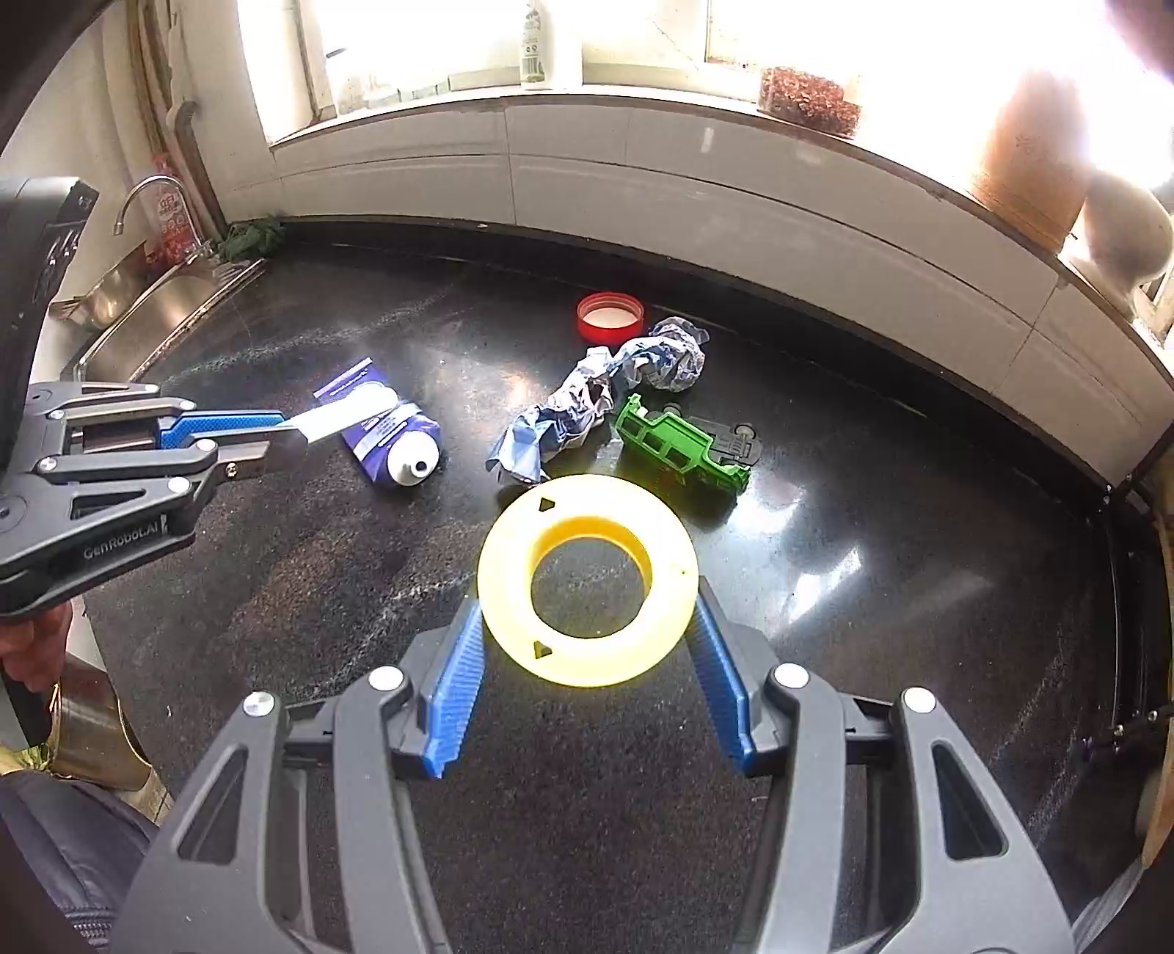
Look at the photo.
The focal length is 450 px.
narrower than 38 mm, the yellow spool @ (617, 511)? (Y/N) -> N.
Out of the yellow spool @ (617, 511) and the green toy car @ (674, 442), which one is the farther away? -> From the camera's viewpoint, the farther of the yellow spool @ (617, 511) and the green toy car @ (674, 442) is the green toy car.
